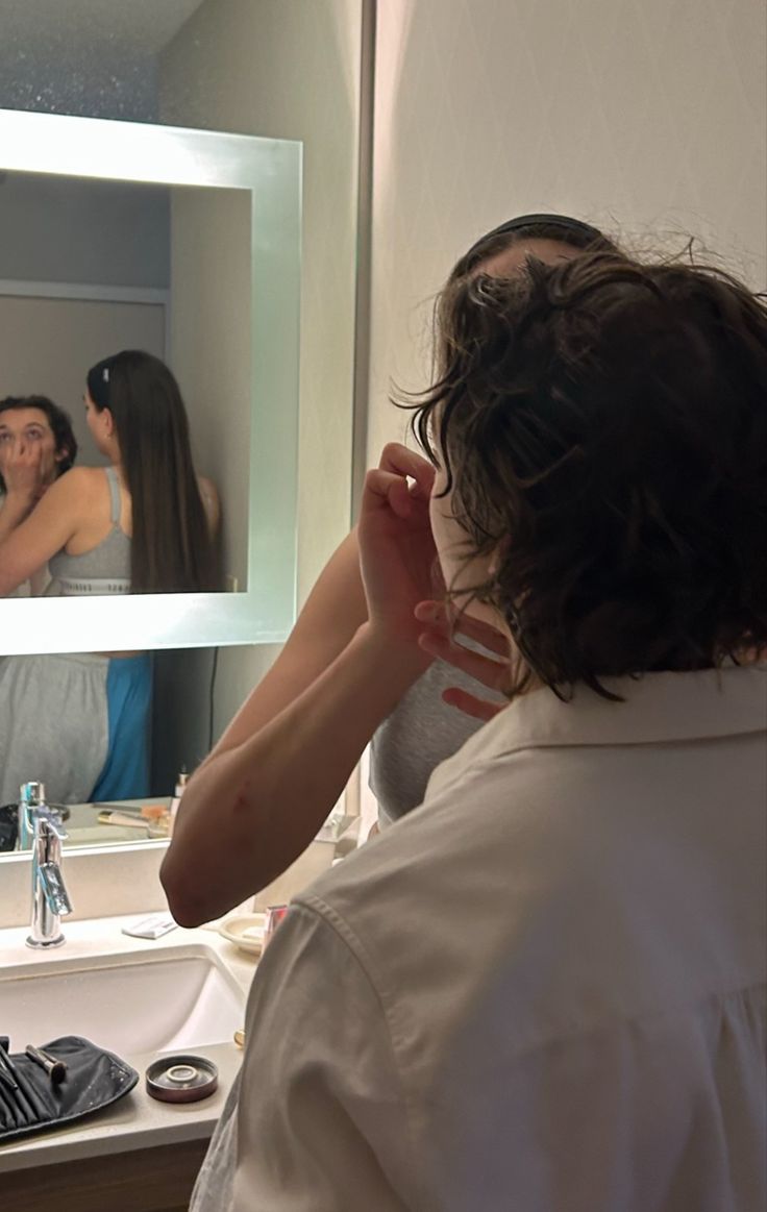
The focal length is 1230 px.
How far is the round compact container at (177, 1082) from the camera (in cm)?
141.7
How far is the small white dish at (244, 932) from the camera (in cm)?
181.2
